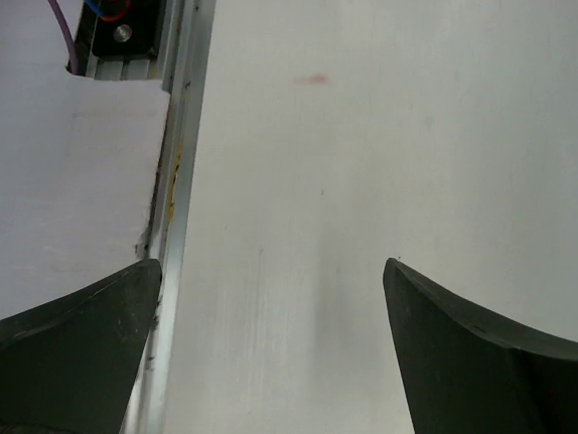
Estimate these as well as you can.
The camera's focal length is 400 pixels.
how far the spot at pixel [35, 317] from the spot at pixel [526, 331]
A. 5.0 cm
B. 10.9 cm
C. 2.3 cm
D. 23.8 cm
B
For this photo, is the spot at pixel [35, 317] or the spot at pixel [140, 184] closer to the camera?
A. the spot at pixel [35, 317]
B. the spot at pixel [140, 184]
A
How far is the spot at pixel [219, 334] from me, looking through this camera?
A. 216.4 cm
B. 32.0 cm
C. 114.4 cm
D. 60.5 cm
B
